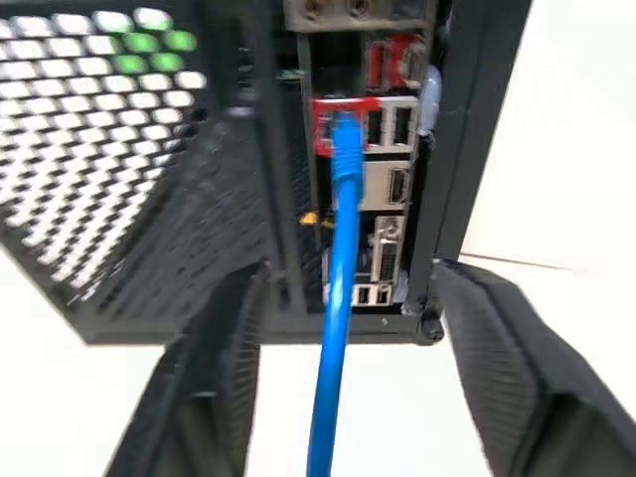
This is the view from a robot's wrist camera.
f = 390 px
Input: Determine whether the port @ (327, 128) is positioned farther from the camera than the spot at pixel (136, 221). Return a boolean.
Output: False
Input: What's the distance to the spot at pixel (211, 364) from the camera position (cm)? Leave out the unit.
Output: 6.5
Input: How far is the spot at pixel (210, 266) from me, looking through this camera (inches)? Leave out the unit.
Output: 7.1
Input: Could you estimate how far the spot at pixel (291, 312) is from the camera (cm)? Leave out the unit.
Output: 20.0
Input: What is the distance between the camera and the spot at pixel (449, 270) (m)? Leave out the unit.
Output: 0.096
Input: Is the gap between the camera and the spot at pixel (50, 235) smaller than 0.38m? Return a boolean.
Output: True
